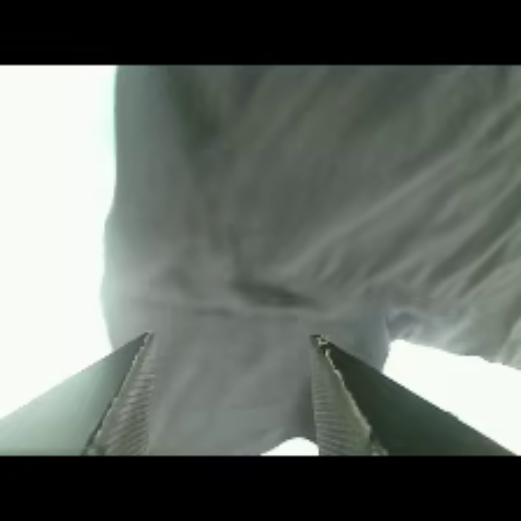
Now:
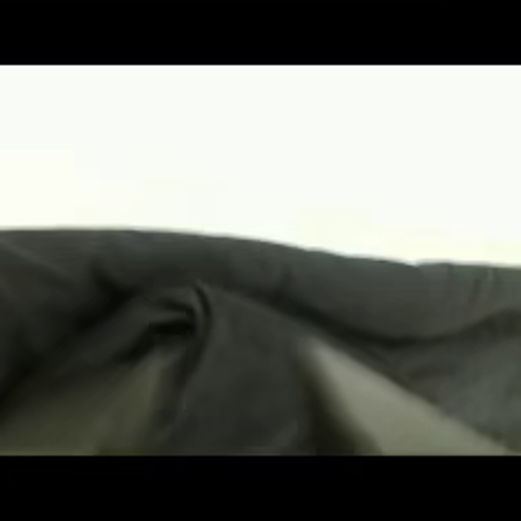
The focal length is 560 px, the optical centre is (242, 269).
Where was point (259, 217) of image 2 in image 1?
out of view
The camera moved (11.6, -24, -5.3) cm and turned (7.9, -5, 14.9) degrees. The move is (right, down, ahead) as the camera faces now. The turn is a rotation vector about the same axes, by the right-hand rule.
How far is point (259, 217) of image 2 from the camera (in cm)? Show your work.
Match in image 1: out of view, so can't triangulate
Depth by eye ≈ 23.7 cm
